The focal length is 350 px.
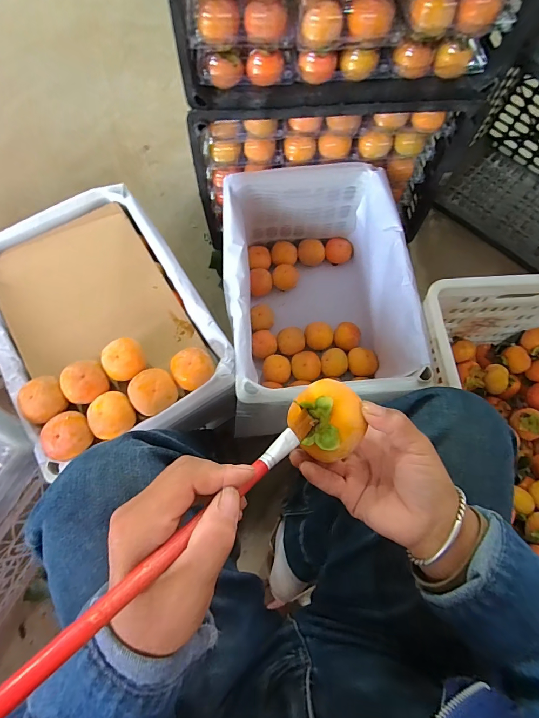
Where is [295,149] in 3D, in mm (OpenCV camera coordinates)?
(47, -375, 631)

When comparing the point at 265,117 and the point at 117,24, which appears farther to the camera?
the point at 117,24

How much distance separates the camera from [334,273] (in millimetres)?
802

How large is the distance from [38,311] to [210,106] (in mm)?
423

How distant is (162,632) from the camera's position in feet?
0.59

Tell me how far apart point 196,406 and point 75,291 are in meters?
0.29

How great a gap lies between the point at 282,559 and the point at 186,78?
729mm

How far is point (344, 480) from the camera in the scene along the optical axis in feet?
0.96

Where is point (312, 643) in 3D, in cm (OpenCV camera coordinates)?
(4.1, 27.0, 33.4)

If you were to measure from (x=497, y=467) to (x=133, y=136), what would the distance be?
1.13 meters

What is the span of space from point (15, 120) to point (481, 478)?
4.630 ft

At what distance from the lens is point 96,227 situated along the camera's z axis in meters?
0.60

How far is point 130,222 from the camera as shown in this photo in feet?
1.99

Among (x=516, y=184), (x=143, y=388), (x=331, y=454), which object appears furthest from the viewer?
(x=516, y=184)

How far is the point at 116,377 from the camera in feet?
1.59

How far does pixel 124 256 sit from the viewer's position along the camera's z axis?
1.910ft

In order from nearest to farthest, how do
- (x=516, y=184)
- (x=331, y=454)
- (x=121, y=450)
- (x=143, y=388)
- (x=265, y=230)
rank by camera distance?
1. (x=331, y=454)
2. (x=121, y=450)
3. (x=143, y=388)
4. (x=265, y=230)
5. (x=516, y=184)

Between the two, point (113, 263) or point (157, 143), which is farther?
point (157, 143)

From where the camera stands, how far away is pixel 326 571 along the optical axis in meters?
0.40

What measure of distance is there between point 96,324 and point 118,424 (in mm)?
189

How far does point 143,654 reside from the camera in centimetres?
18.2

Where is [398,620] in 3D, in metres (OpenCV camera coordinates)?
(0.121, 0.245, 0.330)

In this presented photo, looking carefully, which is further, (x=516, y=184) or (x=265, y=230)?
(x=516, y=184)
